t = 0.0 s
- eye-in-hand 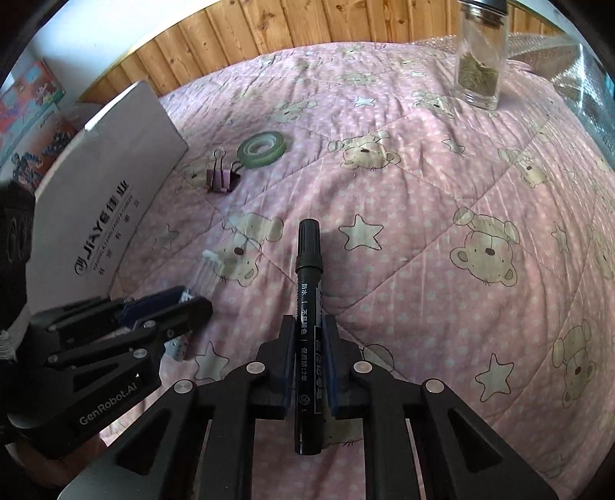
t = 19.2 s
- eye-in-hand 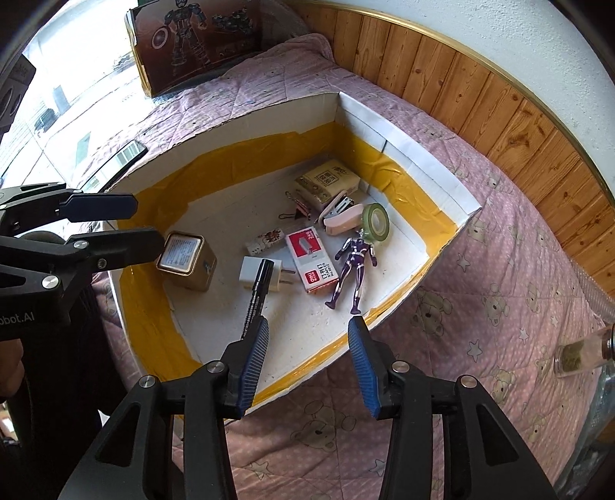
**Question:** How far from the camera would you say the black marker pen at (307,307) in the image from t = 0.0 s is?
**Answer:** about 12.1 centimeters

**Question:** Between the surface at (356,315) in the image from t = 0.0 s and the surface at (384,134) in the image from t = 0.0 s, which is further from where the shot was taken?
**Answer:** the surface at (384,134) in the image from t = 0.0 s

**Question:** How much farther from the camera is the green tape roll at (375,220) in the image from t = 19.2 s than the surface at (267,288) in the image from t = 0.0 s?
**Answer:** 13.3 centimeters

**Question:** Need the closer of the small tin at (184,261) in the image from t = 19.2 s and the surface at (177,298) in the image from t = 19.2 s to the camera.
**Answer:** the small tin at (184,261) in the image from t = 19.2 s

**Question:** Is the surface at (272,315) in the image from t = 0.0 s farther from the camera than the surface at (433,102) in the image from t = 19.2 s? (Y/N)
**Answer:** N

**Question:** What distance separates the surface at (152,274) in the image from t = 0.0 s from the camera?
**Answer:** about 17.6 centimeters

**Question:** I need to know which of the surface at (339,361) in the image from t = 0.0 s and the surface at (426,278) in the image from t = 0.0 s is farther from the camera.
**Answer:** the surface at (426,278) in the image from t = 0.0 s

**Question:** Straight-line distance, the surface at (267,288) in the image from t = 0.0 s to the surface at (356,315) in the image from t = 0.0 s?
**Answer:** about 5.7 centimeters

